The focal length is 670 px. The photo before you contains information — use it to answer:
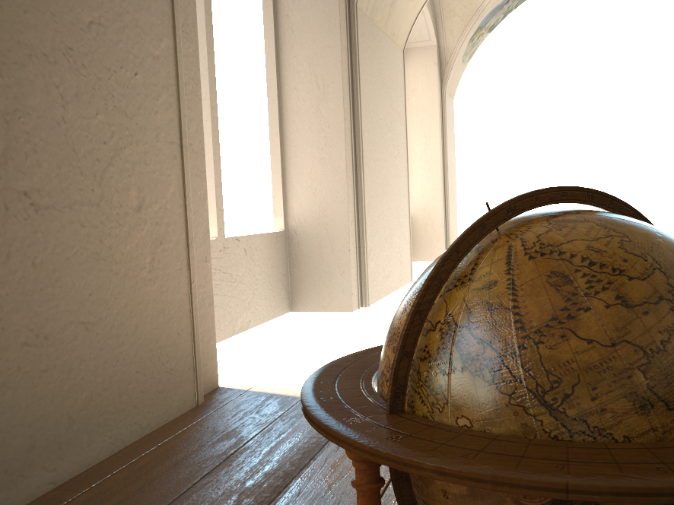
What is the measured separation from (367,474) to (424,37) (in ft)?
52.5

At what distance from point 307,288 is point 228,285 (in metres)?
1.85

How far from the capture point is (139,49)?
14.5 ft

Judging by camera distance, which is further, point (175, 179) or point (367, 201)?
point (367, 201)

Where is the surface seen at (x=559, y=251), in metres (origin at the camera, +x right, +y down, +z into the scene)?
(0.45, 0.00, 1.36)

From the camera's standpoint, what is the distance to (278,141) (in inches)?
363

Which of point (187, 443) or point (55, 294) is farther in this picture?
point (187, 443)

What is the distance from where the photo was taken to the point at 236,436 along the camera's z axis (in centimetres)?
426

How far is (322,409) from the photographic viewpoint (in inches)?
57.0

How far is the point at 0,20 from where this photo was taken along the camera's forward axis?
10.9 ft

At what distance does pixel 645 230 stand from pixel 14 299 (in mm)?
2981

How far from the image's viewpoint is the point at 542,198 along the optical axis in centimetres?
156

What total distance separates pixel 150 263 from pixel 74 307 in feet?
2.55

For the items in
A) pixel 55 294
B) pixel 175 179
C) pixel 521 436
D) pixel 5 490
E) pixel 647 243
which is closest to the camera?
pixel 521 436

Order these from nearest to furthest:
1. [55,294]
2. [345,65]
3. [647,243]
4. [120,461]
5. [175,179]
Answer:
1. [647,243]
2. [55,294]
3. [120,461]
4. [175,179]
5. [345,65]

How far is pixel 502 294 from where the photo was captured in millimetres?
1338

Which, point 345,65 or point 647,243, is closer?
point 647,243

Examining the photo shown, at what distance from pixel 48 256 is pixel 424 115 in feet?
45.4

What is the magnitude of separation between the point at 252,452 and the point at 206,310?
165cm

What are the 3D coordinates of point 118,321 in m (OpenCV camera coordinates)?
(-1.34, 0.42, 4.14)

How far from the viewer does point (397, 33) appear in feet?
37.9

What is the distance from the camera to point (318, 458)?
3817 mm

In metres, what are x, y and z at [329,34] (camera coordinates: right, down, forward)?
(-0.10, -2.89, 8.97)
